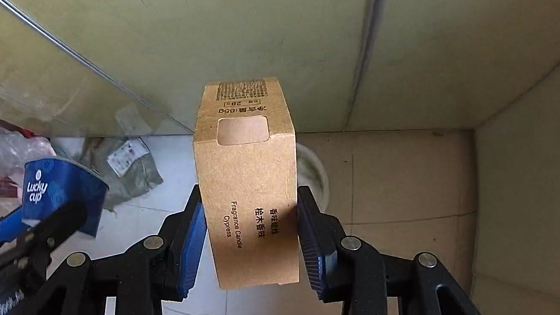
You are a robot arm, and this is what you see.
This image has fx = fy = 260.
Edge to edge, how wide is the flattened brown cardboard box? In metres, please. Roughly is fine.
0.04 metres
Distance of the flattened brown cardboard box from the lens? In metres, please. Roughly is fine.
0.10 metres
